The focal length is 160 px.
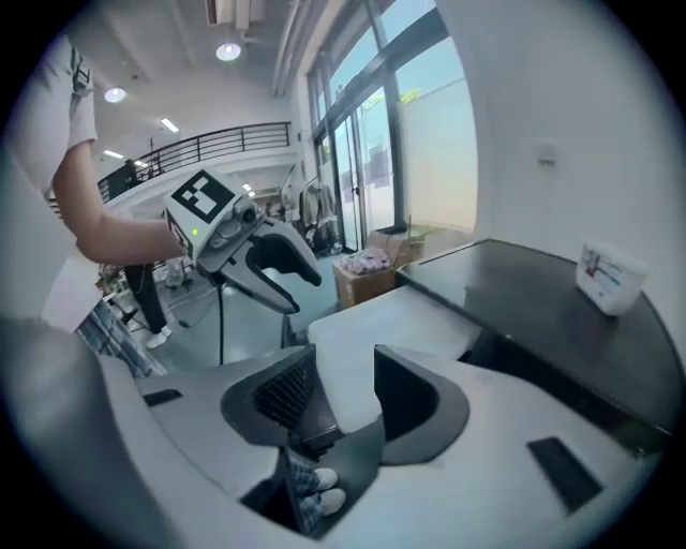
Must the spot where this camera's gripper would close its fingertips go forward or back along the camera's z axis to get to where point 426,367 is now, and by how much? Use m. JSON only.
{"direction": "back", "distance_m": 0.041}

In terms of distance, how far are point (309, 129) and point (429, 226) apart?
3887mm

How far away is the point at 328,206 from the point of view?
305.6cm

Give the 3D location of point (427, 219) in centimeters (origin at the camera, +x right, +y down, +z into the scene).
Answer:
(79.1, -51.2, 145.9)

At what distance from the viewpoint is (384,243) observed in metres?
1.391

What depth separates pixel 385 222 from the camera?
6.755 feet

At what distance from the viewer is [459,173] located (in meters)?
1.010

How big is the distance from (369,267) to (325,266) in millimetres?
1594

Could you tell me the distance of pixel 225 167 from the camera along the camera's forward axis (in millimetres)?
3344

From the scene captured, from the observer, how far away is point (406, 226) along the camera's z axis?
1.615 m

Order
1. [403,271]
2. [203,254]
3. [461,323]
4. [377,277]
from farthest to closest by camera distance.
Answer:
[377,277], [403,271], [461,323], [203,254]

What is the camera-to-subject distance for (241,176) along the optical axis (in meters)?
3.745

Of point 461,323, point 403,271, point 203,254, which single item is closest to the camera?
point 203,254

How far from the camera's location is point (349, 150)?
7.243 feet

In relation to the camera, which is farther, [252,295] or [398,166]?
[398,166]

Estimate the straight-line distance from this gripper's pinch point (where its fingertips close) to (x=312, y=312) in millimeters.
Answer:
1548

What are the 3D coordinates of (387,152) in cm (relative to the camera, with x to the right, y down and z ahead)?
(47.2, -138.1, 160.7)

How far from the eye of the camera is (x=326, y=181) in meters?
3.383

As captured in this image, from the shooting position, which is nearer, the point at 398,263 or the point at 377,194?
the point at 398,263

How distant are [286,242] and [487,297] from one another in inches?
12.04

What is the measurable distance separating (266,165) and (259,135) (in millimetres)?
990

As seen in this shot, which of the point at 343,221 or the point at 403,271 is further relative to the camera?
the point at 343,221

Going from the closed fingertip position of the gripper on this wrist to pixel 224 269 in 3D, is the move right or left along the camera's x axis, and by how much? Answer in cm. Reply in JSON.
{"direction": "left", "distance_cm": 12.6}

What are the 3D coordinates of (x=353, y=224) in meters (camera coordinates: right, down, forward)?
(0.110, -0.829, 2.807)

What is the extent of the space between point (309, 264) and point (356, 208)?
2.515 metres

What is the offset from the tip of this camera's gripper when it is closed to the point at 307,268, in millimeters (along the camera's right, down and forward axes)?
(-43, -56, 93)

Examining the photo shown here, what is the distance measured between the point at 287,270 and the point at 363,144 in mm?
2477
